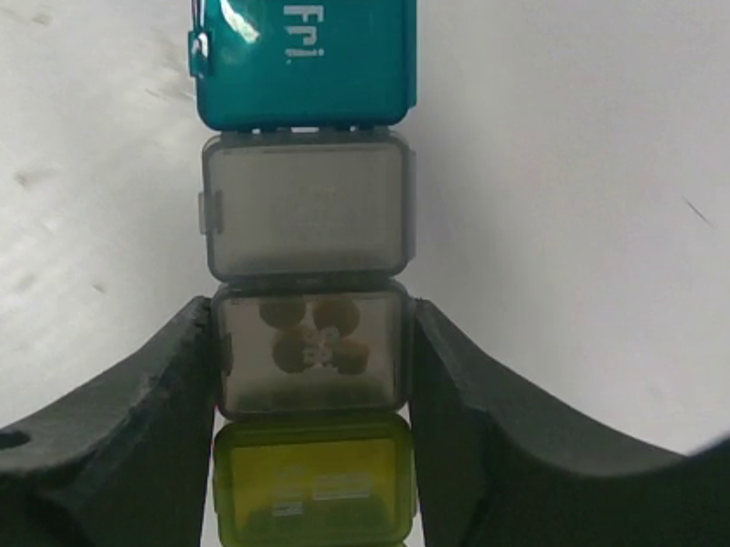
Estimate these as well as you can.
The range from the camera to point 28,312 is 19 centimeters.
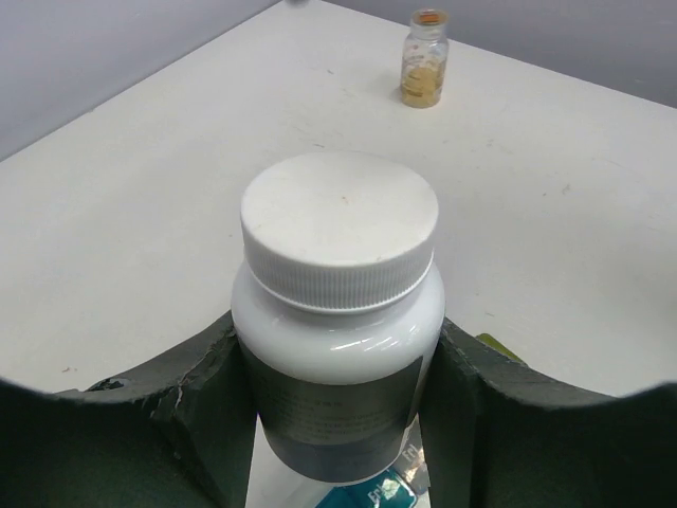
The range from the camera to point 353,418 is 9 centimeters.
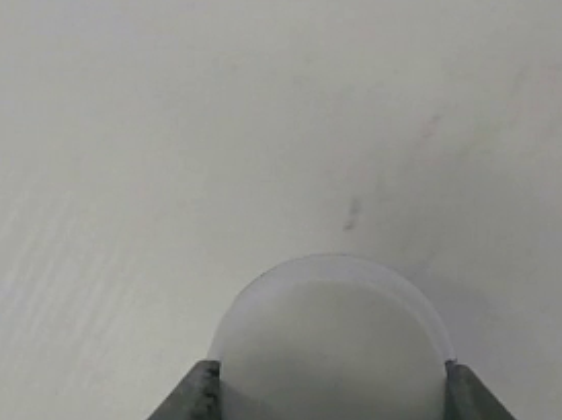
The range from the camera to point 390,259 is 27 centimeters.
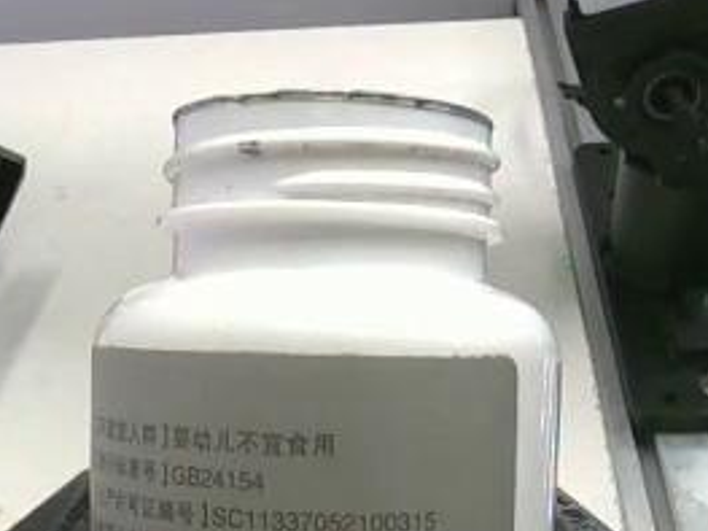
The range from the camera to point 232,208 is 10 centimeters.
